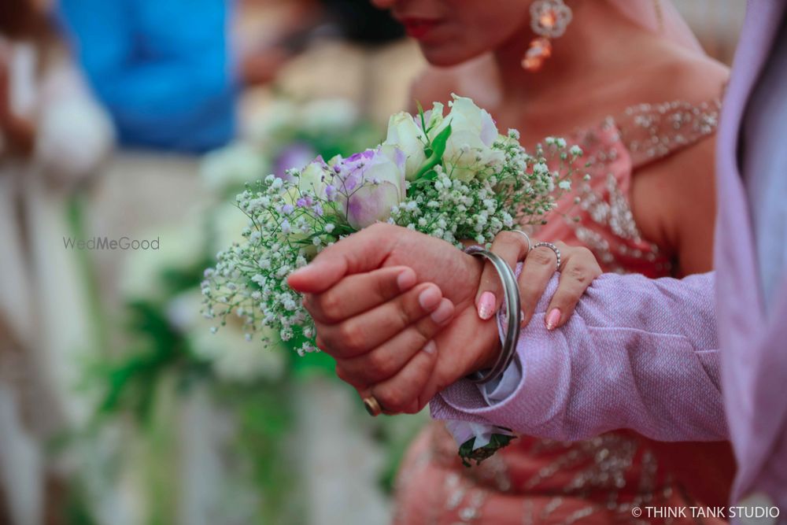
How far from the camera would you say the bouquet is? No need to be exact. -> Depth: 78 cm.
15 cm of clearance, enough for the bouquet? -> no
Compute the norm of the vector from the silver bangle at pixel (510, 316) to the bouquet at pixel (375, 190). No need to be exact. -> Looks like 10 cm.
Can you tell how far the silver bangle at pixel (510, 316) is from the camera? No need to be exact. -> Looks like 77 cm.
